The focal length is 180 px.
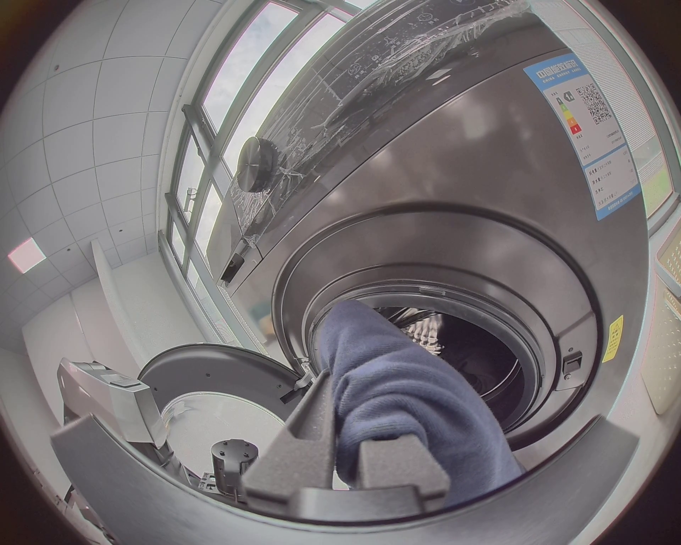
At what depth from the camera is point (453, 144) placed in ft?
0.305

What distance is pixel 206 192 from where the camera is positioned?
158.9 centimetres

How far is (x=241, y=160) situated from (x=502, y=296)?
285 millimetres

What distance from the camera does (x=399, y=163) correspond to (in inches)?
4.54

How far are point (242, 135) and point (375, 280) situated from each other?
164.4cm

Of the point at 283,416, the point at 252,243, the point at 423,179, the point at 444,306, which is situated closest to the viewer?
the point at 423,179

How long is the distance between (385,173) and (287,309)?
226mm

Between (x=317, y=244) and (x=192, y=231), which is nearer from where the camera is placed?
(x=317, y=244)

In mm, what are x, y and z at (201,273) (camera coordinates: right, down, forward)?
(-2056, 24, 2338)

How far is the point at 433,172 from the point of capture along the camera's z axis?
4.22 inches

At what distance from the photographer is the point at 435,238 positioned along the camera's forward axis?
0.131m

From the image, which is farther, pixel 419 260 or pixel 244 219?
pixel 244 219

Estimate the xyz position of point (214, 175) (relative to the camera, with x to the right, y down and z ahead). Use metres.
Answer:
(-1.082, -0.823, 1.283)

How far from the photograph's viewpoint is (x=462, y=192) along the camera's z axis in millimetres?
104

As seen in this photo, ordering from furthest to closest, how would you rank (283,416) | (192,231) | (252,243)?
1. (192,231)
2. (283,416)
3. (252,243)

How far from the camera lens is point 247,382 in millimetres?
272

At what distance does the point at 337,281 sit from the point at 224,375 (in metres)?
0.269

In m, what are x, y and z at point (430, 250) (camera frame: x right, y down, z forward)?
(0.071, -0.017, 0.137)

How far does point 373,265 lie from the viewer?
17.2 centimetres

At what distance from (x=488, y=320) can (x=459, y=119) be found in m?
0.152

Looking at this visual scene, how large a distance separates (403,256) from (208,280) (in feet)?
9.717

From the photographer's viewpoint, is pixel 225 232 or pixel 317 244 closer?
pixel 317 244

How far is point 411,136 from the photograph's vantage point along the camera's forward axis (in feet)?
0.337
